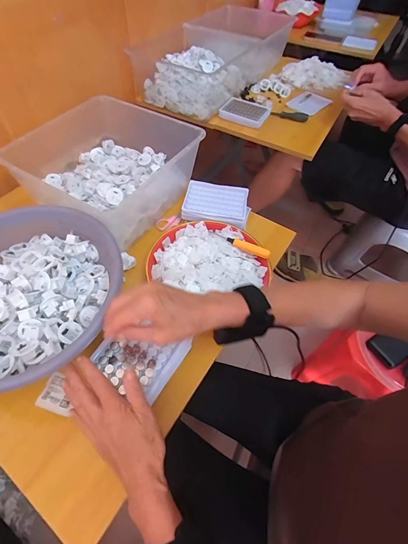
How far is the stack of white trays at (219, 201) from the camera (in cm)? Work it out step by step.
Edge pixels: (184, 199), (249, 209)
True span ≈ 14.2 cm
Span in pixels = √((249 - 184)² + (209 - 199)²) = 66 px
Focal length ≈ 300 px
Depth = focal length · true span / span in pixels = 300 · 14.2 / 66 = 64.5 cm
